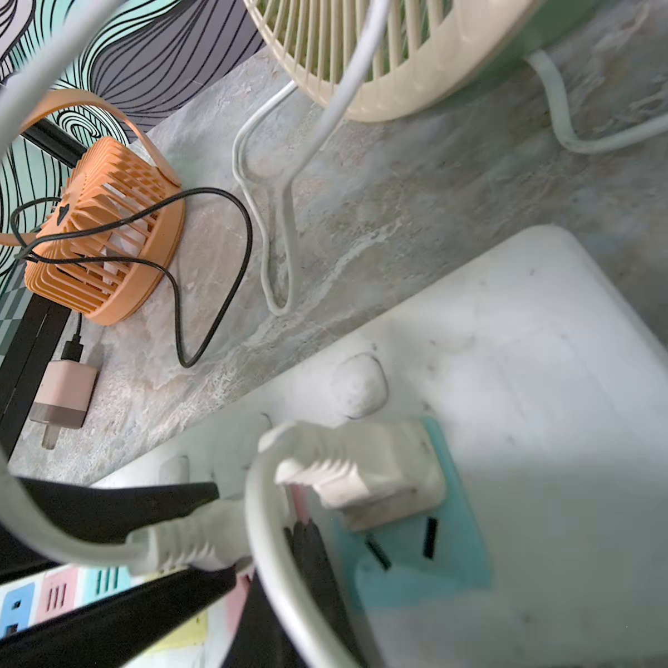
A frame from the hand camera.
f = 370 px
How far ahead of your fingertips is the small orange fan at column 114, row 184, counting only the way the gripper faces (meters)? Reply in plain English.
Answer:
The small orange fan at column 114, row 184 lies ahead of the gripper tips, along the gripper axis, by 0.218 meters.
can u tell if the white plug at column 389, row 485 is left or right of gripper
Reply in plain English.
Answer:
The lateral correction needed for the white plug at column 389, row 485 is to the right.
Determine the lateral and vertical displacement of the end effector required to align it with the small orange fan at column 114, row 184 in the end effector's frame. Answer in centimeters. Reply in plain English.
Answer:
The in-plane displacement from the gripper axis to the small orange fan at column 114, row 184 amounts to 12.4 centimeters to the left and 5.5 centimeters up.
